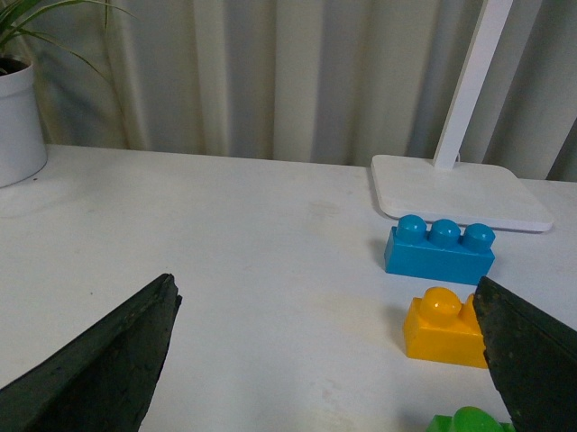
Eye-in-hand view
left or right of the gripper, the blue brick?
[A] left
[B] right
[B]

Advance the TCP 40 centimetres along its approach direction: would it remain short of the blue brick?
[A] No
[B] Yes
[A]

